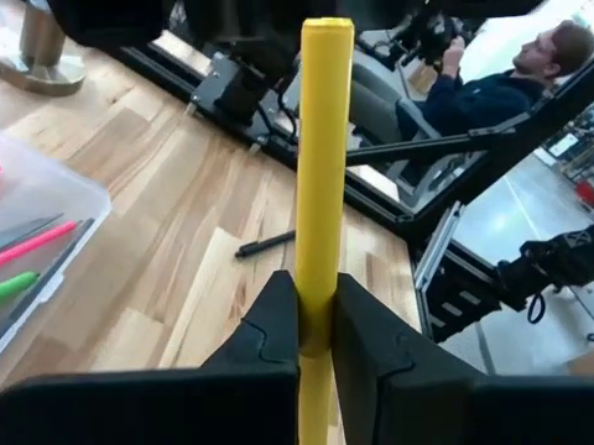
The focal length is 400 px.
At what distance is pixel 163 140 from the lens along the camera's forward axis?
500 mm

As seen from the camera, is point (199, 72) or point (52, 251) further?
point (199, 72)

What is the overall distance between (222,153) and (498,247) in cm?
291.6

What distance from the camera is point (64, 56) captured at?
0.47 metres

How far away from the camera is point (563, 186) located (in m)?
5.05

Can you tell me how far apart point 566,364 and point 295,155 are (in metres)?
3.02

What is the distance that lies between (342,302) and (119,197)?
14.46 inches

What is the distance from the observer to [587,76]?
0.51 m

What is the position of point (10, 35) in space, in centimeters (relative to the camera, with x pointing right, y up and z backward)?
(-31.9, 20.9, -43.4)

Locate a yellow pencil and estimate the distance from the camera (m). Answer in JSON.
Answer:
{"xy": [326, 161], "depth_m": 0.080}

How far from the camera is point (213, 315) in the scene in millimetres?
374

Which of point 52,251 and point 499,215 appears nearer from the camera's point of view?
point 52,251

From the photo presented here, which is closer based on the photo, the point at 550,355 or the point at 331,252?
the point at 331,252

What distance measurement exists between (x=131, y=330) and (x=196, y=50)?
560 millimetres

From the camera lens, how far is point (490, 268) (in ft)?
2.54

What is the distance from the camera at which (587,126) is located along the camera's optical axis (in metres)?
4.49

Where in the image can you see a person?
[519, 74]

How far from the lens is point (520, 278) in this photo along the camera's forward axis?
742mm

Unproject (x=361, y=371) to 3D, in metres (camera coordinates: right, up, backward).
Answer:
(0.012, -0.028, -0.075)
